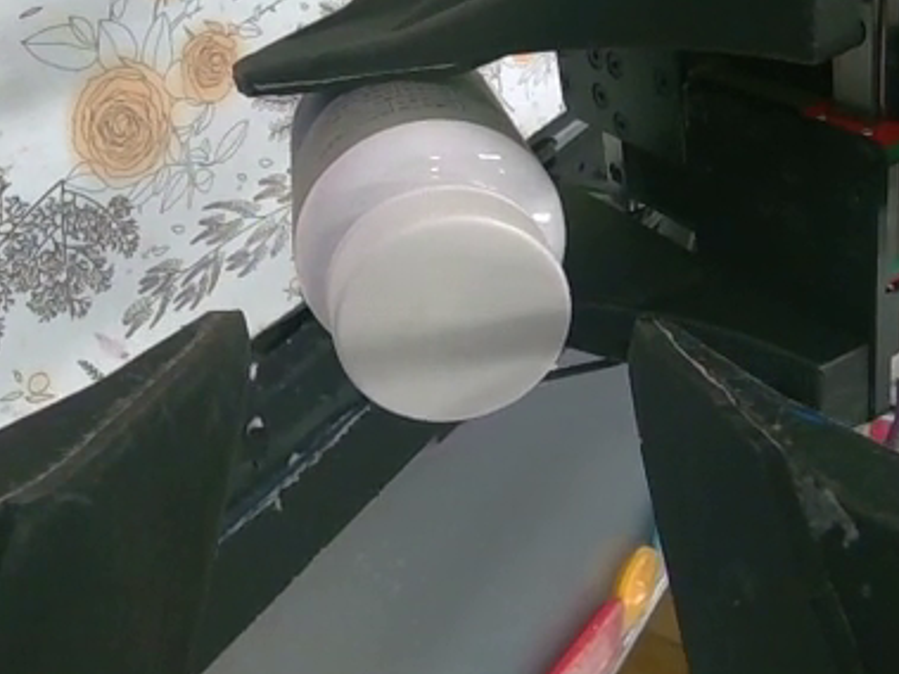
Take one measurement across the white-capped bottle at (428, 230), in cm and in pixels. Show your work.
Physical size ≈ 6.4 cm
Opposite edges: (415, 82), (445, 417)
Size in pixels = √((445 - 415)² + (417 - 82)²) = 336 px
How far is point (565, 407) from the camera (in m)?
0.657
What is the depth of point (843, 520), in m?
0.071
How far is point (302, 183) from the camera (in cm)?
17.5
